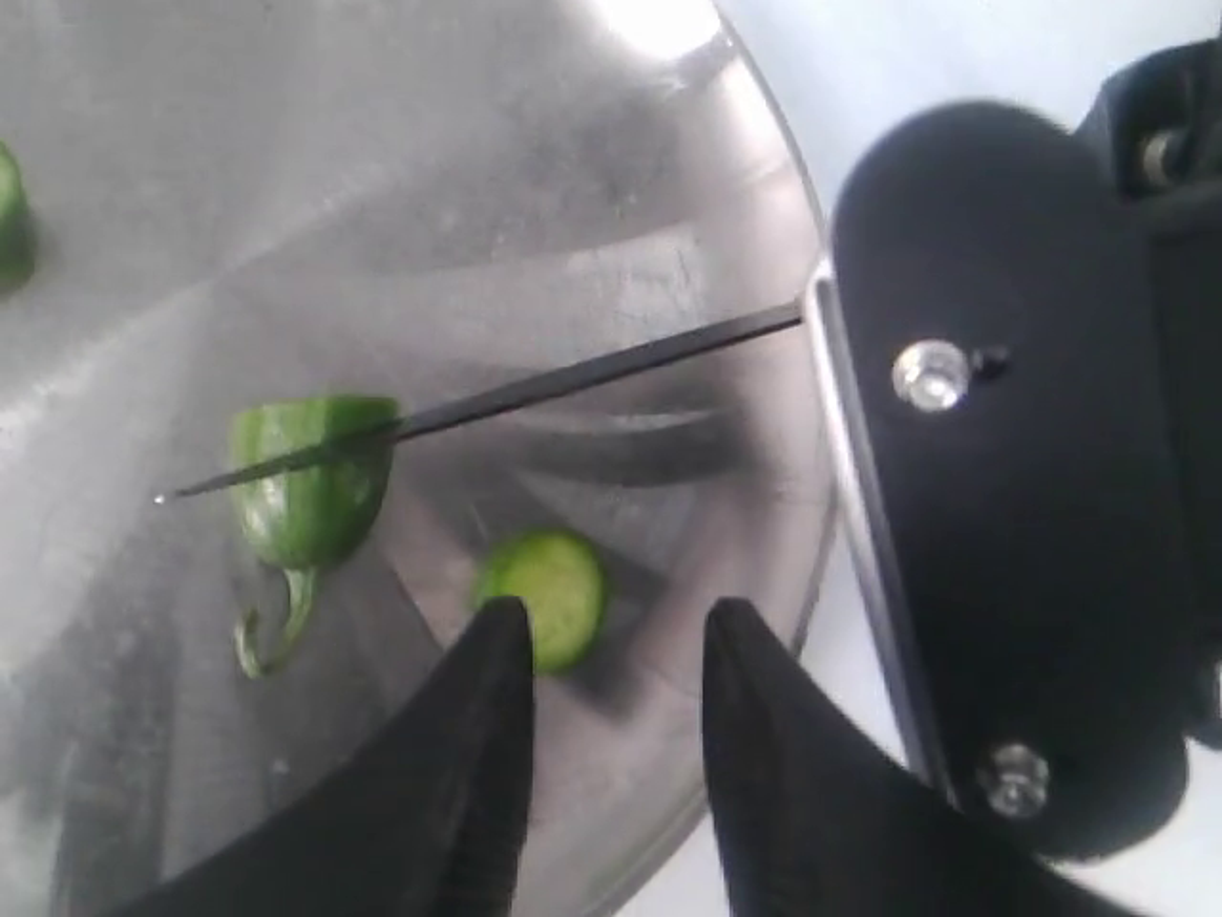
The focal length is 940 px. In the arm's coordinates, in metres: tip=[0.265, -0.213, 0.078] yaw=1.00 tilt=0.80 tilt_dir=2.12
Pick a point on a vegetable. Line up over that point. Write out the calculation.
Vegetable: at (548, 568)
Where the gripper would land: (490, 691)
Gap right in the image ≈ 0.008 m
Gap up in the image ≈ 0.022 m
Image right, in the arm's axes = (cos(yaw), sin(yaw)) = (cos(1.00), sin(1.00)) = (0.540, 0.841)
Image up, in the arm's axes = (-sin(yaw), cos(yaw)) = (-0.841, 0.540)
Move = gap right × image right + gap up × image up = 0.008 × (0.540, 0.841) + 0.022 × (-0.841, 0.540) = (-0.014, 0.019) m
Goal = tip + move = (0.265, -0.213) + (-0.014, 0.019) = (0.251, -0.194) m
Length of the move = √((-0.014)² + 0.019²) = 0.024 m
Lined up before the move (within 0.02 m)? 0.024 ≥ 0.02, so no
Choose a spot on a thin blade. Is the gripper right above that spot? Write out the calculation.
Thin blade: at (663, 352)
Where the gripper would land: (490, 691)
Gap right in the image ≈ 0.036 m
Gap up in the image ≈ 0.073 m
Image right, in the arm's axes = (cos(yaw), sin(yaw)) = (cos(1.00), sin(1.00)) = (0.540, 0.841)
Image up, in the arm's axes = (-sin(yaw), cos(yaw)) = (-0.841, 0.540)
Move = gap right × image right + gap up × image up = 0.036 × (0.540, 0.841) + 0.073 × (-0.841, 0.540) = (-0.042, 0.070) m
Goal = tip + move = (0.265, -0.213) + (-0.042, 0.070) = (0.223, -0.143) m
Length of the move = √((-0.042)² + 0.070²) = 0.082 m
Lined up (within 0.02 m)? 0.082 ≥ 0.02, so no
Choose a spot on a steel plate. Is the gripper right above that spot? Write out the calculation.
Steel plate: at (422, 201)
Where the gripper would land: (490, 691)
Gap right in the image ≈ -0.019 m
Gap up in the image ≈ 0.097 m
Image right, in the arm's axes = (cos(yaw), sin(yaw)) = (cos(1.00), sin(1.00)) = (0.540, 0.841)
Image up, in the arm's axes = (-sin(yaw), cos(yaw)) = (-0.841, 0.540)
Move = gap right × image right + gap up × image up = -0.019 × (0.540, 0.841) + 0.097 × (-0.841, 0.540) = (-0.092, 0.036) m
Goal = tip + move = (0.265, -0.213) + (-0.092, 0.036) = (0.173, -0.177) m
Length of the move = √((-0.092)² + 0.036²) = 0.099 m
Lined up (within 0.02 m)? 0.099 ≥ 0.02, so no
